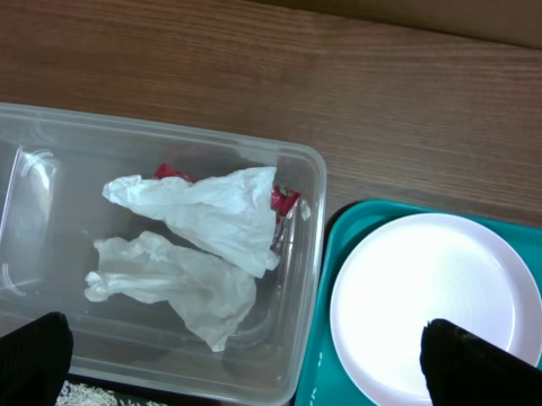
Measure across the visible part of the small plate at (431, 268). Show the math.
Real span ~ 18.5 cm
Edges: (334, 341), (527, 269)
Span in the image = sqrt((527 - 334)**2 + (341 - 269)**2) = 206 px
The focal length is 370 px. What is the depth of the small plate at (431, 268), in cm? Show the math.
Depth = focal length * real span / span in the image = 370 * 18.5 / 206 = 33.2 cm
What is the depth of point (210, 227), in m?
0.318
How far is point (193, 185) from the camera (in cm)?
32.1
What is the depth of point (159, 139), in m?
0.289
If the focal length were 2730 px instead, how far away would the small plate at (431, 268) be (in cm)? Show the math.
Depth = focal length * real span / span in the image = 2730 * 18.5 / 206 = 245.2 cm
